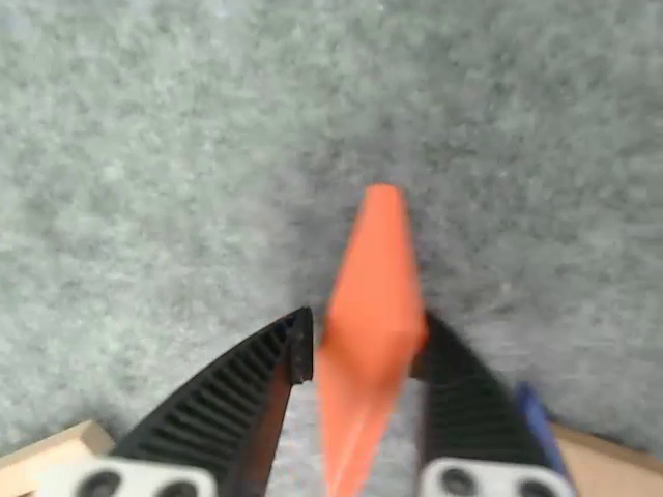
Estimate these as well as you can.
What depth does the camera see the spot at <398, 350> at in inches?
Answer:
3.9
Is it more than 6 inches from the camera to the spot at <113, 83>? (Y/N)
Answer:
N.
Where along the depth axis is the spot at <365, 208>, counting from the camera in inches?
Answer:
4.2
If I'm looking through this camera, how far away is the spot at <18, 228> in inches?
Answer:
4.6
